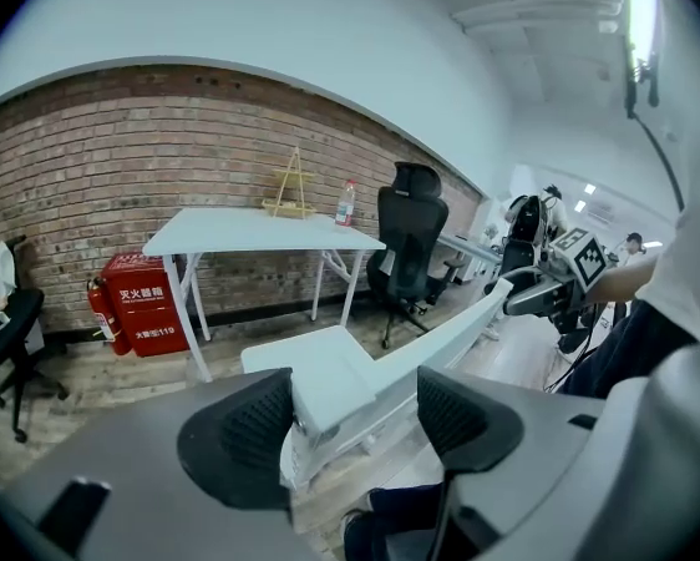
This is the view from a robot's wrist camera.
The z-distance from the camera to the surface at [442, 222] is 87.8 centimetres.
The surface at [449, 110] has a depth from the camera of 111.1 centimetres.
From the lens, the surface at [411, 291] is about 113.9 centimetres away.
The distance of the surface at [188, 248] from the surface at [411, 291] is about 109.6 centimetres.
